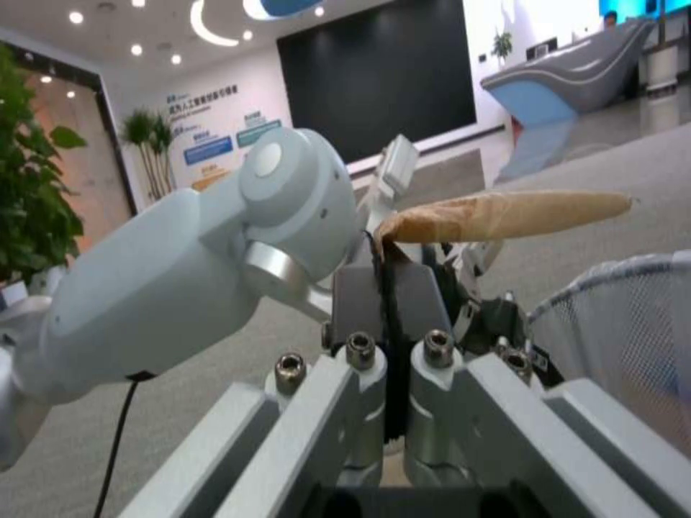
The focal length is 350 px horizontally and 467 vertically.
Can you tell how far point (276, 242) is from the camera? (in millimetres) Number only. 238
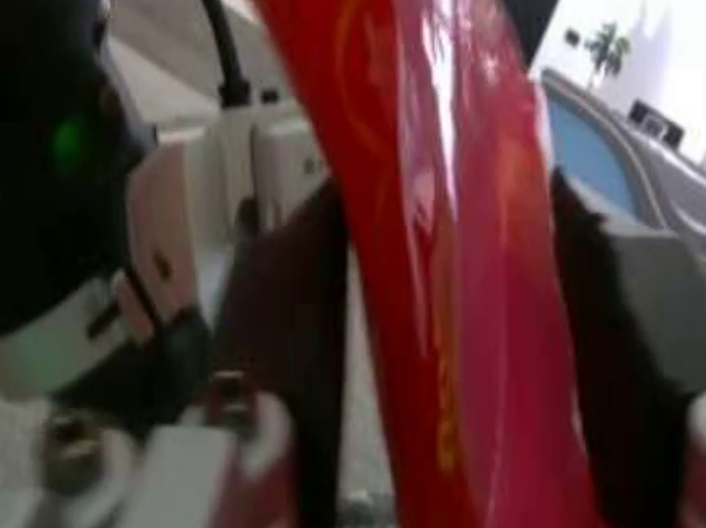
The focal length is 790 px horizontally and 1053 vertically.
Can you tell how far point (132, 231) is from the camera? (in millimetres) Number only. 152
